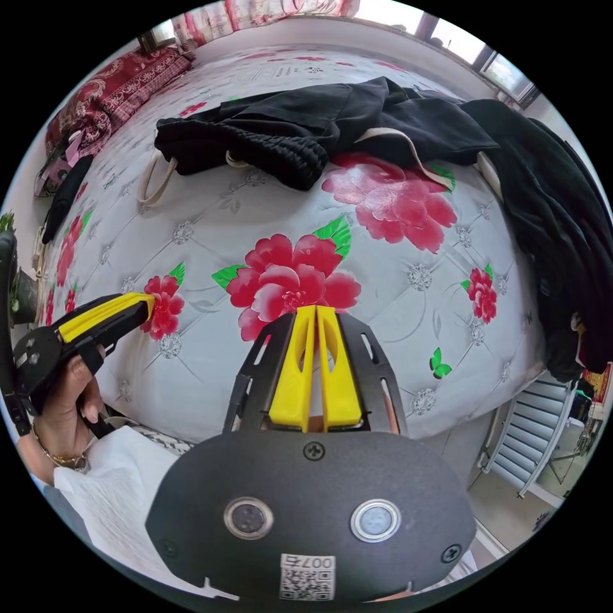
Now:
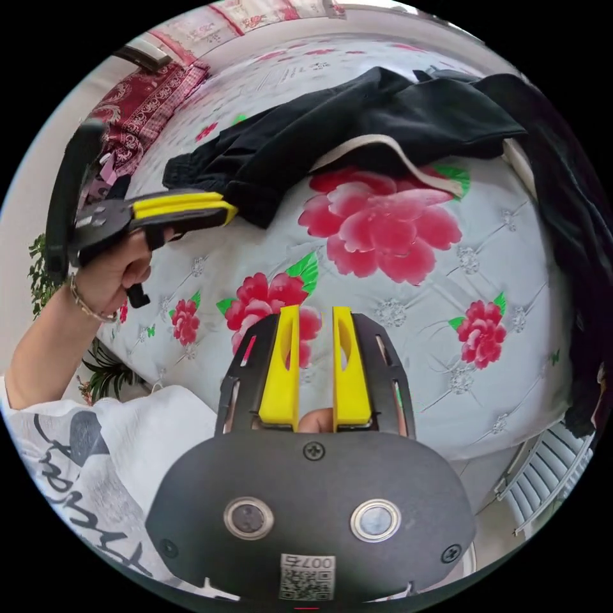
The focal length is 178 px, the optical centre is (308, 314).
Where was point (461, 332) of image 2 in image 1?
[470, 293]
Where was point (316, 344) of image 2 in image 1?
[359, 309]
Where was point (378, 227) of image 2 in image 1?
[397, 203]
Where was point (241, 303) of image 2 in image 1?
[253, 271]
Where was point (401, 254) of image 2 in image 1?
[419, 227]
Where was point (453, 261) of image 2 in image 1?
[455, 236]
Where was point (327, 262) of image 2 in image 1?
[359, 226]
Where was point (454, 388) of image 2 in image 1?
[475, 340]
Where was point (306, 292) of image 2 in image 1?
[339, 255]
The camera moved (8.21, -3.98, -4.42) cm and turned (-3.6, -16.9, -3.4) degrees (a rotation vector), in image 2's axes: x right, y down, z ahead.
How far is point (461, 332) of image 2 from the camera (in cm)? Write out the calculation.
In image 1: (470, 293)
Lens distortion: too large to triangulate
Depth by eye: about 14.1 cm
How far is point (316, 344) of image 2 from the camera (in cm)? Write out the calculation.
In image 1: (359, 309)
Lens distortion: small
Corrected for the turn = (359, 309) rotated by (3.6, 16.9, 3.4) degrees = (424, 301)
Shift in x = 424 - 316 = 108 px
Pixels from centre = 424 - 308 = 116 px
Depth = (focal length * move right - pixels from centre * move ahead) / shift = (178 * 8.21 - 116 * (-4.42)) / 108 = (1461.38 - (-512.72)) / 108 = 1974.1 / 108 = 18.3 cm
